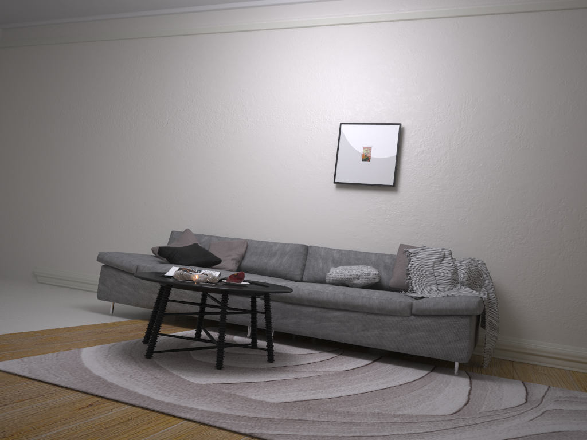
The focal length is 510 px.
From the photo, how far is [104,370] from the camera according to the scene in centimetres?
239

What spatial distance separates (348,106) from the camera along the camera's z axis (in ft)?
15.7

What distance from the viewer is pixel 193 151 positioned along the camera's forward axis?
17.6ft

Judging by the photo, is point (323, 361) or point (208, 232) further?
point (208, 232)

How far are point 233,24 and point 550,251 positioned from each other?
3.82 metres

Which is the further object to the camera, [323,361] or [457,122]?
[457,122]

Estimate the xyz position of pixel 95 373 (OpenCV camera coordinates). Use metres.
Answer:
(-1.00, 0.70, 2.33)

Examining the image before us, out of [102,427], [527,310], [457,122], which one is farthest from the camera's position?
[457,122]

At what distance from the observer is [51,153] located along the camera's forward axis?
20.0 ft

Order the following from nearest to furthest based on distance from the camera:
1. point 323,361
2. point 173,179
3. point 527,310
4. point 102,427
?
point 102,427
point 323,361
point 527,310
point 173,179

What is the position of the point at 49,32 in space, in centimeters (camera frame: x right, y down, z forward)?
(-330, -234, 634)

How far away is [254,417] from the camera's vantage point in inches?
77.1

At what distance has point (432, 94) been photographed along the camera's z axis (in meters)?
4.53

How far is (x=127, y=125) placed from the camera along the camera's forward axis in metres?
5.73

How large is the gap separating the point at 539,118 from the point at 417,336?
7.24 feet

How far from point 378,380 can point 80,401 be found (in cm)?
153

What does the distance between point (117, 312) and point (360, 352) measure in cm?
215

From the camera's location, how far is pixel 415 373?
3.10 meters

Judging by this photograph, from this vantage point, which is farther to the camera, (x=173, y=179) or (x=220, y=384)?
(x=173, y=179)

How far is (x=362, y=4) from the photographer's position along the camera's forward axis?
4862 millimetres

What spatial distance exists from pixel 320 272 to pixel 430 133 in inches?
61.9

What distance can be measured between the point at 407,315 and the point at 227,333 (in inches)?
54.3

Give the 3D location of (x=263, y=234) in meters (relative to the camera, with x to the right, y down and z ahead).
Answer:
(-0.49, 0.14, 4.98)
